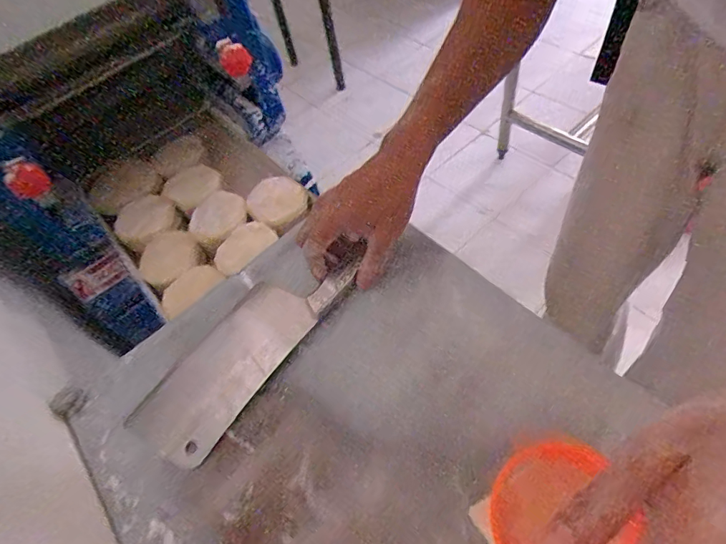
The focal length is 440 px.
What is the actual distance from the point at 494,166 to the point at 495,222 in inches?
7.42

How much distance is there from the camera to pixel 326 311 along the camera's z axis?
0.427 metres

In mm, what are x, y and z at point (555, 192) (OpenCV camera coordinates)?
(638, -262, 1452)

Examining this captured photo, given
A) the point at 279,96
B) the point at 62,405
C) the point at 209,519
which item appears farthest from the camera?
the point at 279,96

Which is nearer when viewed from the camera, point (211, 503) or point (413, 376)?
point (211, 503)

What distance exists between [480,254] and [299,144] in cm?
92.9

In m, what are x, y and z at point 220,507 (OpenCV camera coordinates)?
(-0.117, 0.194, 0.361)

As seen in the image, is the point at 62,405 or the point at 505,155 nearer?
the point at 62,405

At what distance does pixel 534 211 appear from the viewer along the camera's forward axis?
4.777 ft

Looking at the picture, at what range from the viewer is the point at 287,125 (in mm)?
658

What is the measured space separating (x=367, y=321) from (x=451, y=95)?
0.762 ft

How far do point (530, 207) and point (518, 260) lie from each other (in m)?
0.183

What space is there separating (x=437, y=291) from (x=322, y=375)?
0.140 metres

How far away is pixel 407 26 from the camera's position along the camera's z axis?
75.7 centimetres

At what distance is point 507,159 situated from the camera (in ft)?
4.799

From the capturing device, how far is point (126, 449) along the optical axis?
0.391 meters

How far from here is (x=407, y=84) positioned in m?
0.797

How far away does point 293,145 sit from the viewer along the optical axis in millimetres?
683

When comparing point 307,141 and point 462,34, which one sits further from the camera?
point 307,141

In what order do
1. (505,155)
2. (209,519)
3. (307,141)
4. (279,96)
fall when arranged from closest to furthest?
(209,519) < (279,96) < (307,141) < (505,155)

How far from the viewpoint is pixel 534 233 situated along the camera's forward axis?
56.82 inches

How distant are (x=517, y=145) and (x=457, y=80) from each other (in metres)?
1.143

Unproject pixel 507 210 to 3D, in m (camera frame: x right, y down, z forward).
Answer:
(0.483, -0.207, 1.468)
